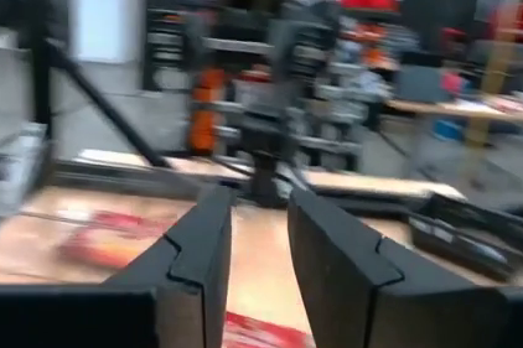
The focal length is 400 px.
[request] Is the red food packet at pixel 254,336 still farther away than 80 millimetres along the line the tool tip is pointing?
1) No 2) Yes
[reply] 2)
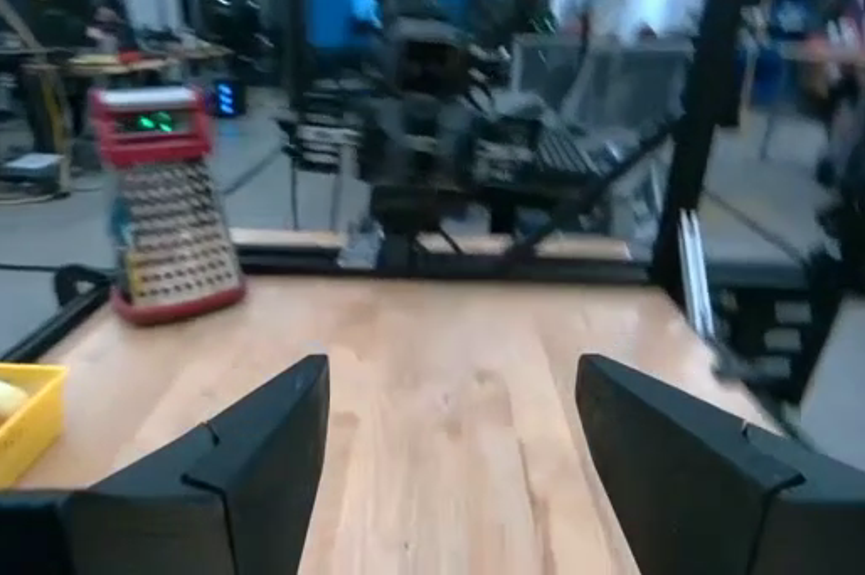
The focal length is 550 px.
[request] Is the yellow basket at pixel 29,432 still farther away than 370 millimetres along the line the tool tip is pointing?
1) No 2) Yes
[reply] 1)
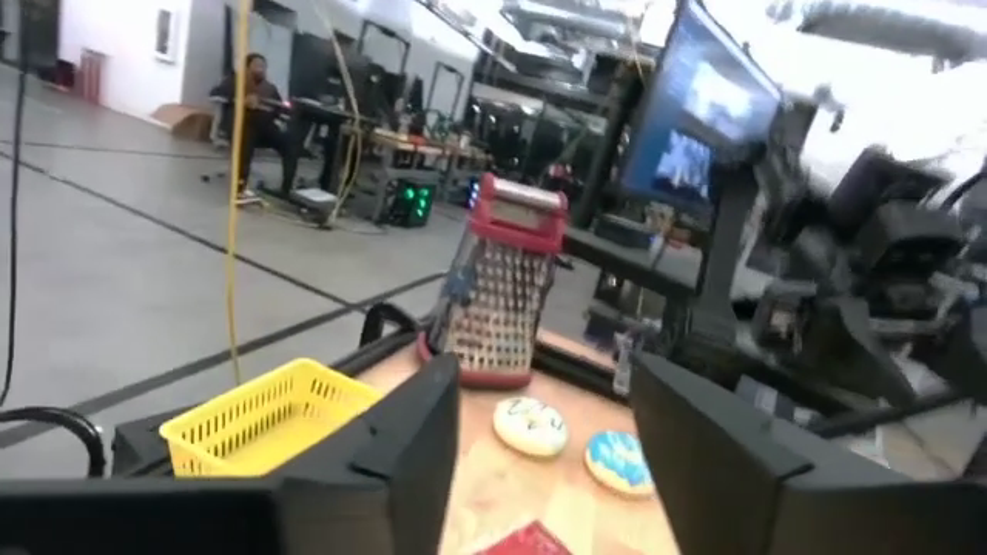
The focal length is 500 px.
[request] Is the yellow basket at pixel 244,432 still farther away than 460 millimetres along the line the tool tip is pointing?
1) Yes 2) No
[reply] 2)
